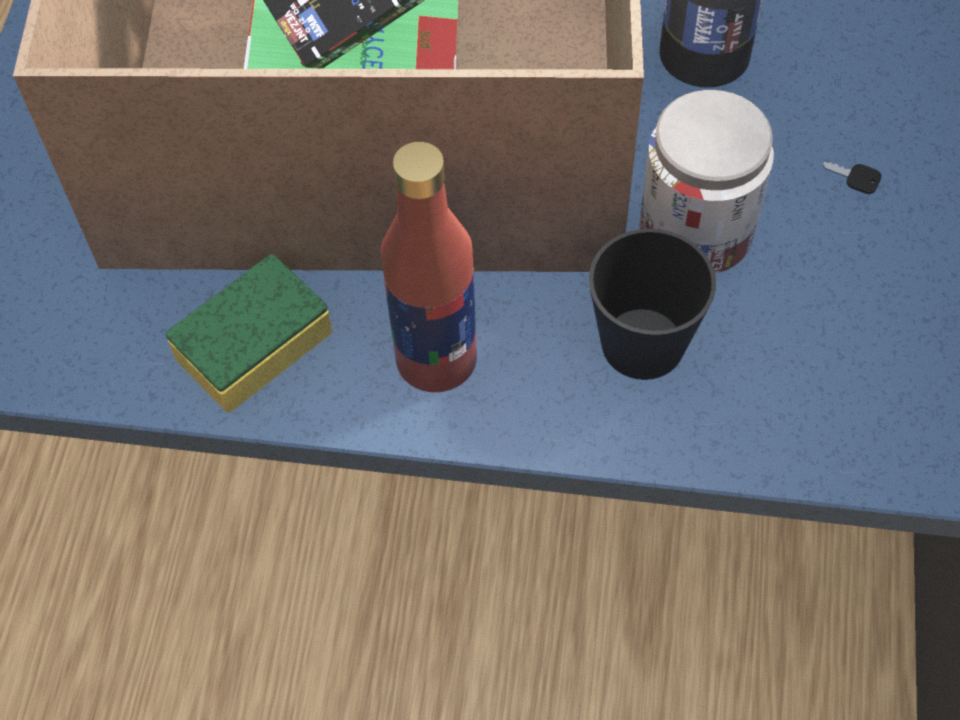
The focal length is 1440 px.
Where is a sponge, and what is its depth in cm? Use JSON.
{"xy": [249, 332], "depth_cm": 103.2}
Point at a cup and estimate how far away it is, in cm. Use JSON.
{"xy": [649, 298], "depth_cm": 106.5}
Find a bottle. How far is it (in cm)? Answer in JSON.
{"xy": [428, 277], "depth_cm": 92.3}
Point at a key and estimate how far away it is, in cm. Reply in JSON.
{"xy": [858, 176], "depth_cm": 113.4}
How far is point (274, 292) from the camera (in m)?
1.049
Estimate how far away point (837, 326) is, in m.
1.069
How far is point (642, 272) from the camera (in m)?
1.044
